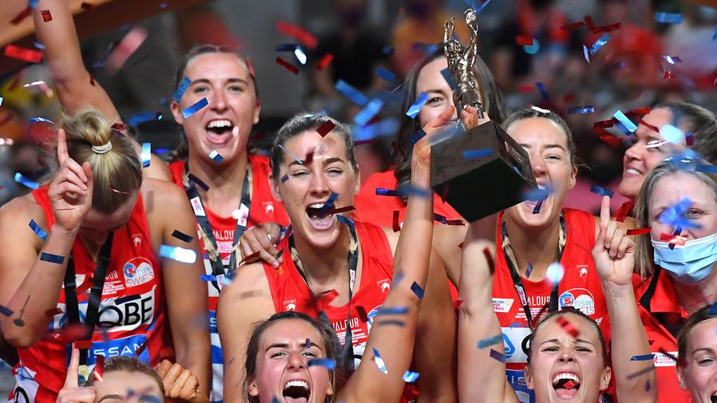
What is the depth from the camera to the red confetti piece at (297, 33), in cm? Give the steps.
Edges: (276, 22), (318, 45)
Physical size across the line of sight ~ 25.6 cm
Size in pixels = sqrt((318 - 276)**2 + (45 - 22)**2) = 48 px
Focal length ~ 2770 px
Depth = focal length * physical size / size in pixels = 2770 * 25.6 / 48 = 1477.3 cm
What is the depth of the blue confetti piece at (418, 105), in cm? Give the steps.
Edges: (426, 92), (408, 117)
Physical size across the line of sight ~ 11.1 cm
Size in pixels = sqrt((426 - 408)**2 + (117 - 92)**2) = 31 px
Depth = focal length * physical size / size in pixels = 2770 * 11.1 / 31 = 991.8 cm
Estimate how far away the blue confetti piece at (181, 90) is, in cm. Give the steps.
Edges: (188, 78), (174, 100)
Physical size across the line of sight ~ 9.9 cm
Size in pixels = sqrt((188 - 174)**2 + (100 - 78)**2) = 26 px
Depth = focal length * physical size / size in pixels = 2770 * 9.9 / 26 = 1054.7 cm
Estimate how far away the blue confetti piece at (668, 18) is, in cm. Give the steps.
Edges: (654, 16), (682, 19)
Physical size across the line of sight ~ 14.1 cm
Size in pixels = sqrt((682 - 654)**2 + (19 - 16)**2) = 28 px
Depth = focal length * physical size / size in pixels = 2770 * 14.1 / 28 = 1394.9 cm
